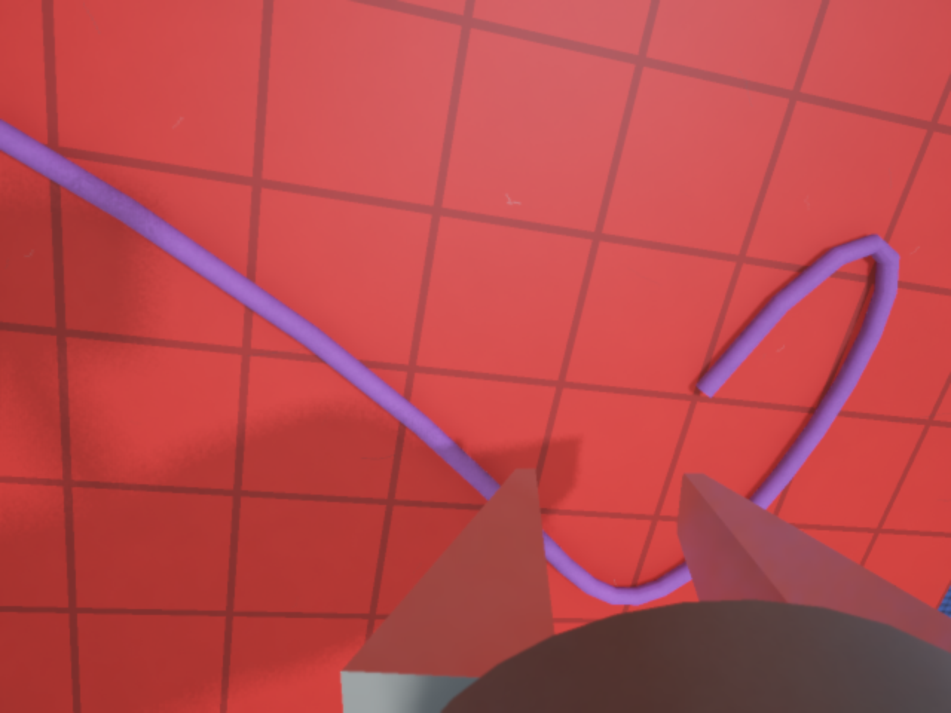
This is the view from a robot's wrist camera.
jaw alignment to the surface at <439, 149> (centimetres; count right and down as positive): [-4.4, -8.6]
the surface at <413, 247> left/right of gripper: left
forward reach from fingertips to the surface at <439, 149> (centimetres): 2.3
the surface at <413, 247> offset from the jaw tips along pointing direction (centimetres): 2.4
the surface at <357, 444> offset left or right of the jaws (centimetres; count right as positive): -7.0
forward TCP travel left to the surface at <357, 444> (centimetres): 2.5
